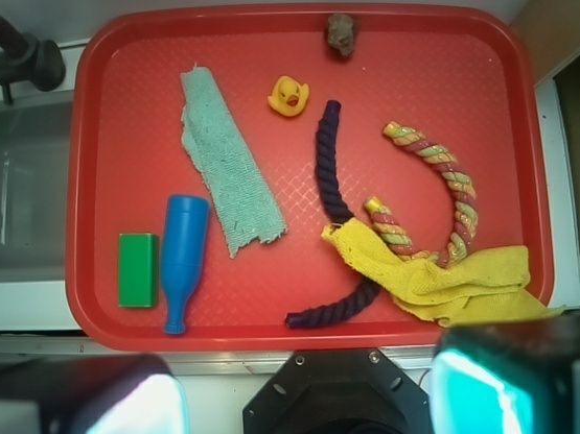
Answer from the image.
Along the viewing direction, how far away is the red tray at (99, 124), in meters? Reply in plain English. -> The range from the camera to the red tray at (99, 124) is 0.296 m.
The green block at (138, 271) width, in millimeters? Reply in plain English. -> Measured across, the green block at (138, 271) comes to 32 mm.
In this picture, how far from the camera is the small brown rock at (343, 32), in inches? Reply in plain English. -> From the lens, the small brown rock at (343, 32) is about 11.3 in away.
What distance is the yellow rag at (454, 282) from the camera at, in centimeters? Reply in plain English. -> From the lens, the yellow rag at (454, 282) is about 27.7 cm away.
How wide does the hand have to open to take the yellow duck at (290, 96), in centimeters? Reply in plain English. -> To fit around the yellow duck at (290, 96), the fingers should spread 3.2 cm.
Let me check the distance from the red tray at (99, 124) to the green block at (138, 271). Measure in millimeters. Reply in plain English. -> The 3D distance between the red tray at (99, 124) and the green block at (138, 271) comes to 141 mm.
